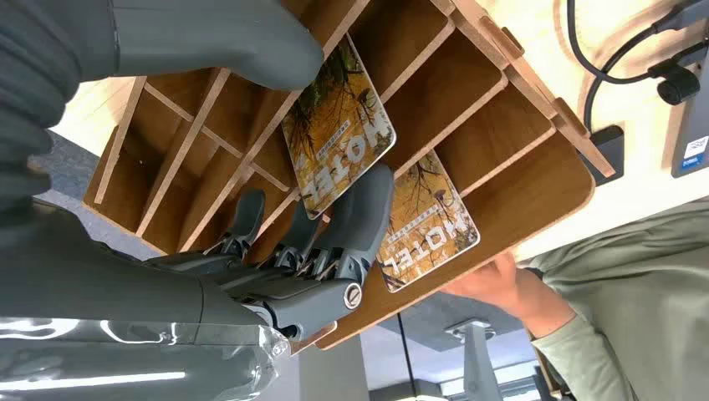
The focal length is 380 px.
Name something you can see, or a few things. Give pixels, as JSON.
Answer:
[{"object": "card", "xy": [338, 125]}]

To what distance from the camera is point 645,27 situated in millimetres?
261
